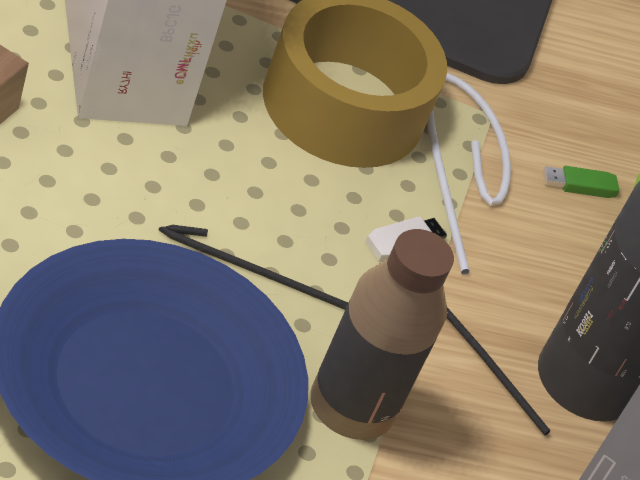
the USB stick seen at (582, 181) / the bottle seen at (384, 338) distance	27.4 cm.
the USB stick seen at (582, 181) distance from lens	119.4 cm.
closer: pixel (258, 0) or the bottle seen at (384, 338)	The bottle seen at (384, 338).
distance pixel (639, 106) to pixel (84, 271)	41.8 cm.
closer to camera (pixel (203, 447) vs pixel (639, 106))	Pixel (203, 447).
